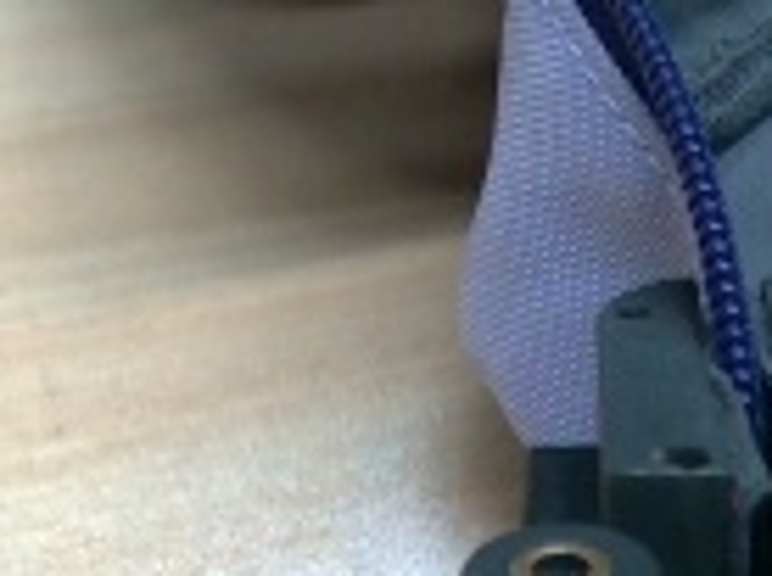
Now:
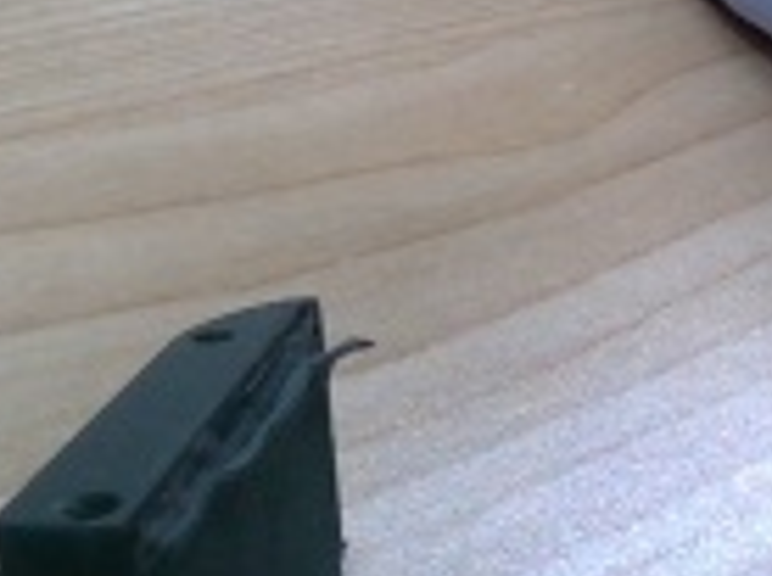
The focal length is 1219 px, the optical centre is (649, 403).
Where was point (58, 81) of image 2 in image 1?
out of view
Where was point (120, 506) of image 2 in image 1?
on the gripper
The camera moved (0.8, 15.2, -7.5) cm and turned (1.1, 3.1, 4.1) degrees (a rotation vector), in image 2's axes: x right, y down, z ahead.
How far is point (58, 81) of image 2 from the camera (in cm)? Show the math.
Same point in image 1: out of view, so can't triangulate
Depth ≈ 14.0 cm
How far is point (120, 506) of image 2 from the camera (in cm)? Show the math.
Same point in image 1: it moves with the camera, so can't triangulate
Depth ≈ 6.7 cm
